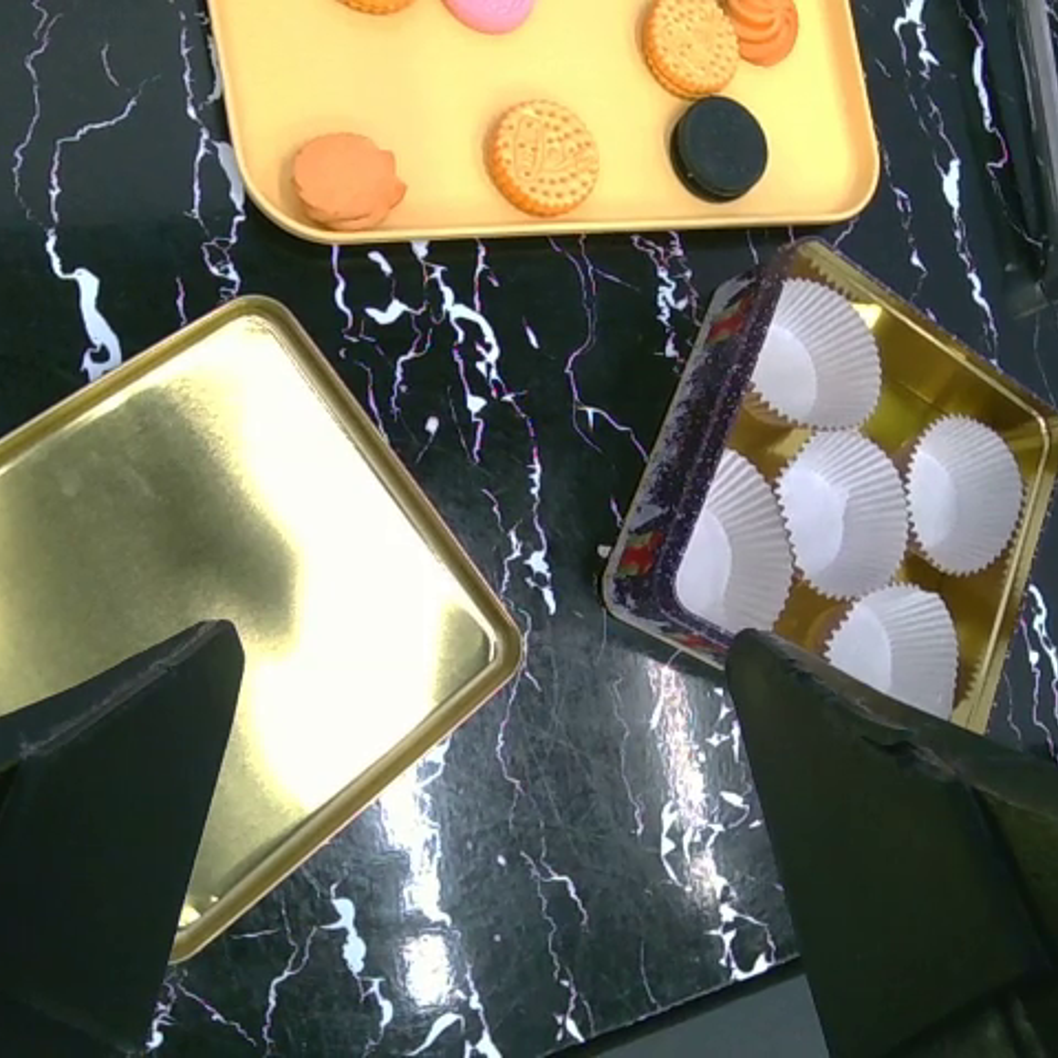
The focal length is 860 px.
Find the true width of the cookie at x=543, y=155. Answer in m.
approx. 0.048 m
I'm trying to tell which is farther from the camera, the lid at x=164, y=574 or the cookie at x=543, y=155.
the cookie
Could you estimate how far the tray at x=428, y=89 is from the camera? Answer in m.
approx. 0.352 m
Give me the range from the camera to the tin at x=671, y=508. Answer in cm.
approx. 33.5 cm
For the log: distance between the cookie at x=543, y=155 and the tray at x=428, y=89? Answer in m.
approx. 0.054 m
